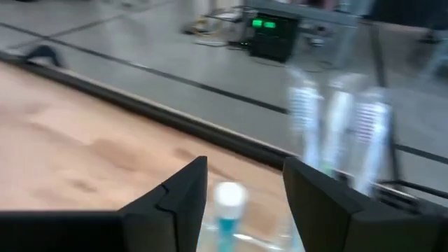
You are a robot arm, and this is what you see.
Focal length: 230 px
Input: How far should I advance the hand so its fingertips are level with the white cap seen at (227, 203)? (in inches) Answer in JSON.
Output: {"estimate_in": 1.9}
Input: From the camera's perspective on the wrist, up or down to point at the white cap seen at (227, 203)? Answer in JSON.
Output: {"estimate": "down"}
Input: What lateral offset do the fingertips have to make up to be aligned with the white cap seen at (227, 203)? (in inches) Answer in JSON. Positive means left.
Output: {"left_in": 0.3}
